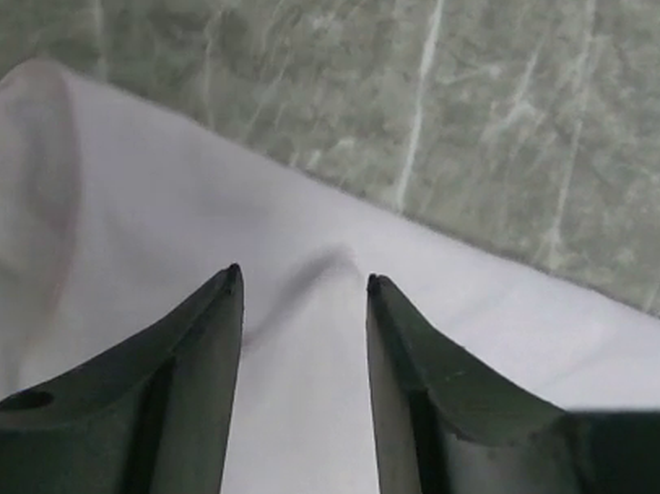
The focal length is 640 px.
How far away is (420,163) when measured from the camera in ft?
0.847

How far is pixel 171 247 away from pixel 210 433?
10.3cm

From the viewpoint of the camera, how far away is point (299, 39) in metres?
0.210

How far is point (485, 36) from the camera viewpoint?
0.843ft

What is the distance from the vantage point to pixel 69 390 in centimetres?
7.9

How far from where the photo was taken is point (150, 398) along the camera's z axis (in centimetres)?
8.0

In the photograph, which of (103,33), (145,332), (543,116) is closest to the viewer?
(145,332)

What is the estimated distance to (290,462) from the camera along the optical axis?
0.267 metres

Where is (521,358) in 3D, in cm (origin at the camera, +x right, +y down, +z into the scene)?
(10.1, 5.9, 34.0)

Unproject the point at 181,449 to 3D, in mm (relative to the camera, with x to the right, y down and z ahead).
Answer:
(-22, 29, 94)

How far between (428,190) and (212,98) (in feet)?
0.345

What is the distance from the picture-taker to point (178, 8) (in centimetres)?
18.4

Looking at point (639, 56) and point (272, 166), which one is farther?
point (639, 56)

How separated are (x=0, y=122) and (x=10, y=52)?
19 mm

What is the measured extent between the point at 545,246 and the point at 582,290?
0.050 meters

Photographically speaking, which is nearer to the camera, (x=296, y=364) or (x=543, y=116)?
(x=296, y=364)

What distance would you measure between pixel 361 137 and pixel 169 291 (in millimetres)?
89

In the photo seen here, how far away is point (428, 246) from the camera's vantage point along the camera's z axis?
27.4 cm

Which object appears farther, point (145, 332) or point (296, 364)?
point (296, 364)

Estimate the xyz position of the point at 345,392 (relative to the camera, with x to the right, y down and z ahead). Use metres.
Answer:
(0.007, 0.061, 0.273)

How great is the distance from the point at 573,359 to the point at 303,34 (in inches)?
10.18

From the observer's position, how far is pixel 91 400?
7.5 centimetres

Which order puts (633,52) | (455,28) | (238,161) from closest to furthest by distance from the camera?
(238,161) → (455,28) → (633,52)
